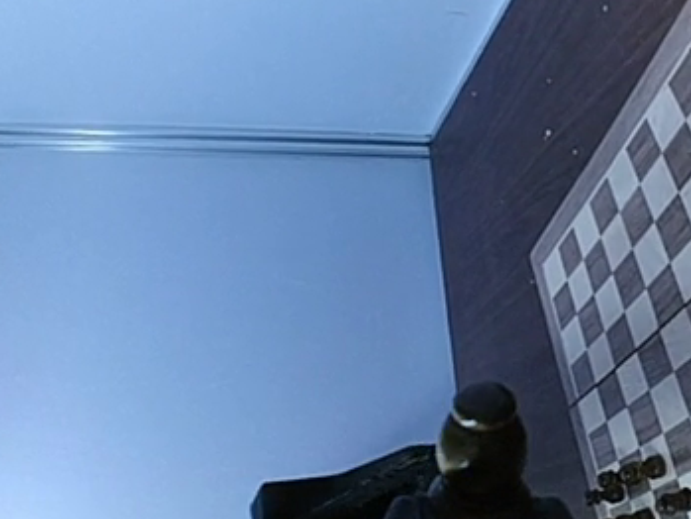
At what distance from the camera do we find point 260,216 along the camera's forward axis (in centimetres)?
96.8

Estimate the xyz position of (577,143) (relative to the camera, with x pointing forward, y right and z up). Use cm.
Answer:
(52.6, 19.1, 9.5)

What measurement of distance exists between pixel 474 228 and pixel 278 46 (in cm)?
32.6

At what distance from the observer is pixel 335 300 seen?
94.0 centimetres

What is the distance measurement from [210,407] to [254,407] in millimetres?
58

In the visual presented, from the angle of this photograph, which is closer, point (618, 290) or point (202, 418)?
point (618, 290)

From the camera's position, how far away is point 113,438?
0.84 meters

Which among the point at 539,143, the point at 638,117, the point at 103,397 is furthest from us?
the point at 103,397

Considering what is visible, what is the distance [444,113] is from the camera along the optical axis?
0.91m

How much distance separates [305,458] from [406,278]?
0.29 metres

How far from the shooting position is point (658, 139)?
14.61 inches

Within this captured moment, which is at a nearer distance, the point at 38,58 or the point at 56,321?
the point at 38,58

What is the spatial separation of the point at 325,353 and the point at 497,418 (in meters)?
0.84

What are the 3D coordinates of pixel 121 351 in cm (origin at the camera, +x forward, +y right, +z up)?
(87.6, -30.4, -12.8)

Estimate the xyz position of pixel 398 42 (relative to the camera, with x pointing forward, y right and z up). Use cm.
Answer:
(78.0, 6.1, 26.1)

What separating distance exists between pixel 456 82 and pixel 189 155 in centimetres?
41.0

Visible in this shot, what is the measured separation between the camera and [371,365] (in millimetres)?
917

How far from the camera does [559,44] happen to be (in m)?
0.55

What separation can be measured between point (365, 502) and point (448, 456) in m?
0.13

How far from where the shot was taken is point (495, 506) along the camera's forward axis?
0.08 metres

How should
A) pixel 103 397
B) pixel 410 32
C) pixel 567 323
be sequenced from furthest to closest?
1. pixel 103 397
2. pixel 410 32
3. pixel 567 323

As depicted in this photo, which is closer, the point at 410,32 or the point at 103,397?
the point at 410,32

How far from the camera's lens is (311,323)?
92.5cm
